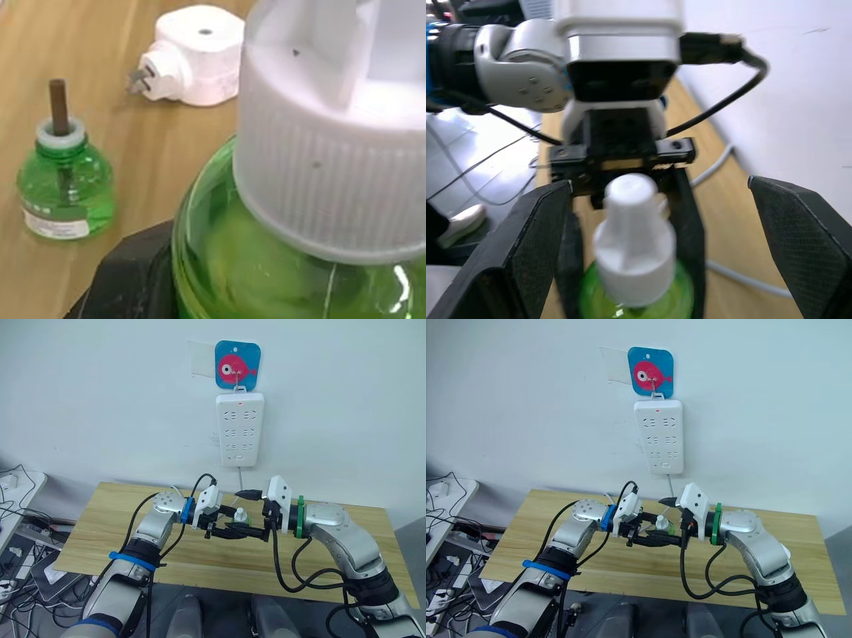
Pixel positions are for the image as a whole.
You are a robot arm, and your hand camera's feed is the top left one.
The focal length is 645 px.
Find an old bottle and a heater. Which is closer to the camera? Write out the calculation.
Old bottle: pixel (64, 184), depth ≈ 28.0 cm
Heater: pixel (197, 54), depth ≈ 37.6 cm
Comparison: 28.0 < 37.6
Answer: old bottle
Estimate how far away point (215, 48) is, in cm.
37.8
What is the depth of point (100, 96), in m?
0.394
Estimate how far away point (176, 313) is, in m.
0.075
